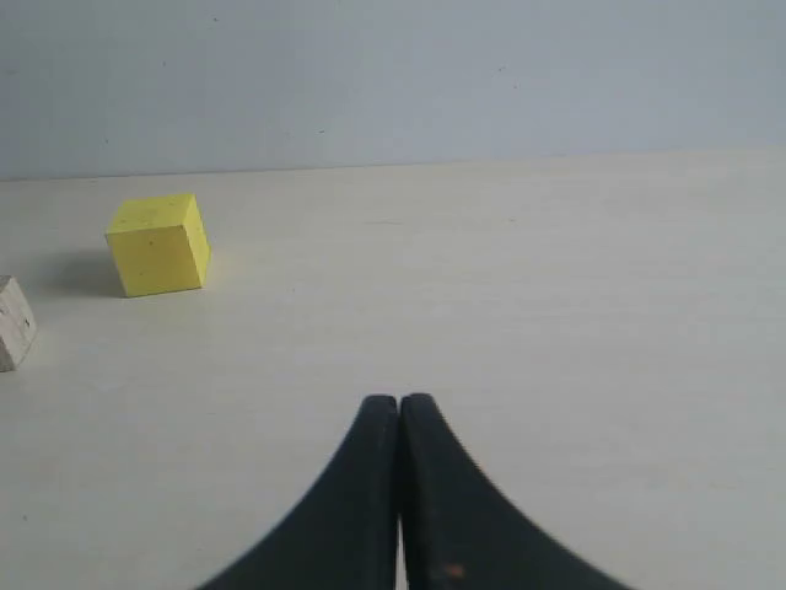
[request] For a grab at the centre of this view, which way should the robot correct to get the smallest pale cube seen at 17,325, left or right?
A. left
B. right
[reply] A
[request] If the image were mistakenly rotated 180 degrees, which side of centre would the smallest pale cube seen at 17,325 land on, left or right?
A. right
B. left
[reply] A
[request] Which way should the yellow cube seen at 156,239 slide to get farther from the centre of the photo, right or left?
A. right
B. left
[reply] B
